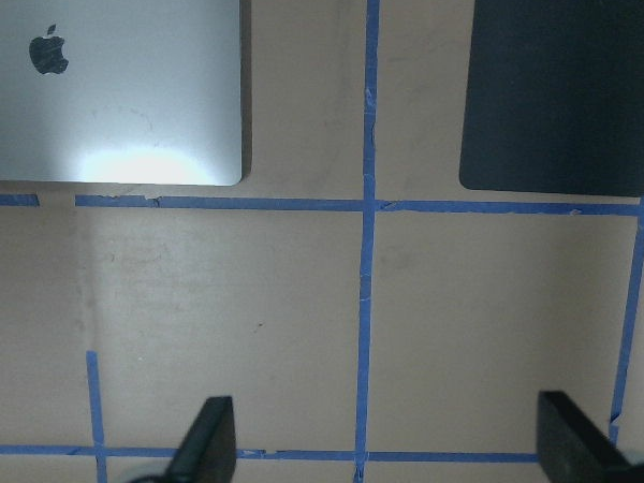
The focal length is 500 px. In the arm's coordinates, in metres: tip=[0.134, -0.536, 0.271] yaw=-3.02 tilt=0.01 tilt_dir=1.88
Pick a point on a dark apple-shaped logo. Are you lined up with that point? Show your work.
Dark apple-shaped logo: pixel (44, 48)
Going straight down, the gripper lands at: (359, 252)
Gap right in the image ≈ -0.247 m
Gap up in the image ≈ 0.174 m
Image right, in the arm's axes = (cos(yaw), sin(yaw)) = (cos(-3.02), sin(-3.02)) = (-0.993, -0.121)
Image up, in the arm's axes = (-sin(yaw), cos(yaw)) = (0.121, -0.993)
Move = gap right · image right + gap up · image up = -0.247 · (-0.993, -0.121) + 0.174 · (0.121, -0.993) = (0.266, -0.143) m
Target = tip + move = (0.134, -0.536) + (0.266, -0.143) = (0.400, -0.679) m
Distance to move = √(0.266² + (-0.143)²) = 0.302 m
Lined up (within 0.02 m)? 0.302 ≥ 0.02, so no
